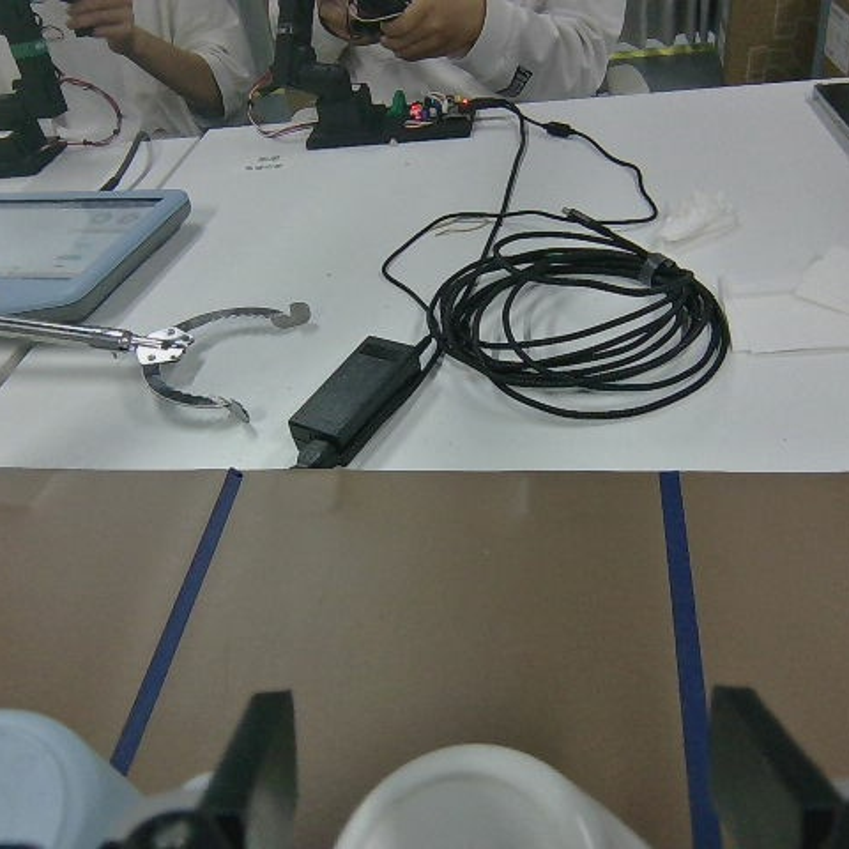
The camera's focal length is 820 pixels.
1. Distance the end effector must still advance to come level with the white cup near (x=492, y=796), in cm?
Something like 2.3 cm.
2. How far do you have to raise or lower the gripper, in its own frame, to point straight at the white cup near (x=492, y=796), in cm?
Go 2.9 cm down.
